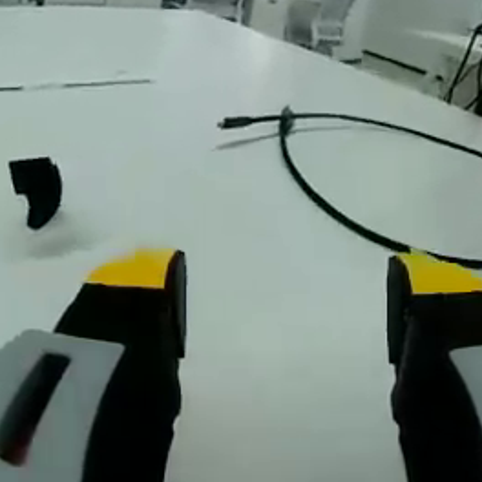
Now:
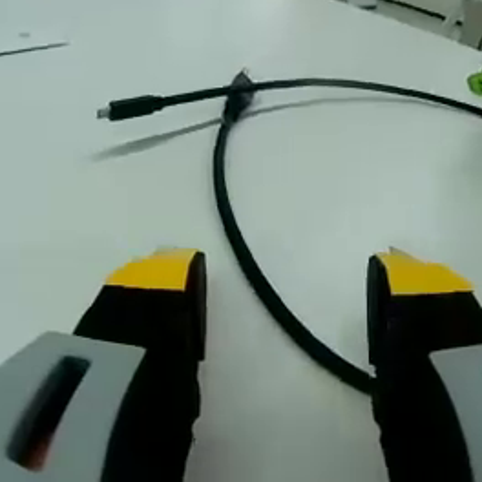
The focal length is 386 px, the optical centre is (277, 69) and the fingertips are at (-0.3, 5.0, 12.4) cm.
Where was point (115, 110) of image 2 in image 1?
[227, 123]
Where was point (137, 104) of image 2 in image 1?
[242, 120]
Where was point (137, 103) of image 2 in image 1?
[242, 119]
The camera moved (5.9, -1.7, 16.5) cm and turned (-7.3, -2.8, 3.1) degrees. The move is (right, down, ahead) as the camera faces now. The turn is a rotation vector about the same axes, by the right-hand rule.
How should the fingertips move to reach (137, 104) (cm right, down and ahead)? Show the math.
Same point in image 1: (242, 120)
Lens distortion: small
With the camera's turn undone = (242, 120) rotated by (7.3, 2.8, -3.1) degrees = (263, 72)
Parallax in x = 263 − 137 = 126 px
Pixels from centre = 263 − 277 = -14 px
Depth = (focal length × move right − pixels from centre × move ahead) ÷ parallax = (386 × 5.9 − (-14) × 16.5) ÷ 126 = (2277.4 − (-231)) ÷ 126 = 2508.4 ÷ 126 = 19.9 cm
Right of the camera ≈ -7.6 cm
Down from the camera ≈ 1.9 cm
Offset = (right, down, depth) − fingertips = (-7.6, 1.9, 19.9) − (-0.3, 5.0, 12.4) = (-7.3, -3.1, 7.5) cm
Between the fingers? no
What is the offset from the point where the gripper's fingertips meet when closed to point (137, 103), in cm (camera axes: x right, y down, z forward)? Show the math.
Same point in image 1: (242, 119)
Lens distortion: small
With the camera's turn undone = (242, 119) rotated by (7.3, 2.8, -3.1) degrees = (263, 71)
Parallax in x = 263 − 137 = 126 px
Pixels from centre = 263 − 277 = -14 px
Depth = (focal length × move right − pixels from centre × move ahead) ÷ parallax = (386 × 5.9 − (-14) × 16.5) ÷ 126 = (2277.4 − (-231)) ÷ 126 = 2508.4 ÷ 126 = 19.9 cm
Right of the camera ≈ -7.6 cm
Down from the camera ≈ 1.8 cm
Offset = (right, down, depth) − fingertips = (-7.6, 1.8, 19.9) − (-0.3, 5.0, 12.4) = (-7.3, -3.2, 7.5) cm
Between the fingers? no
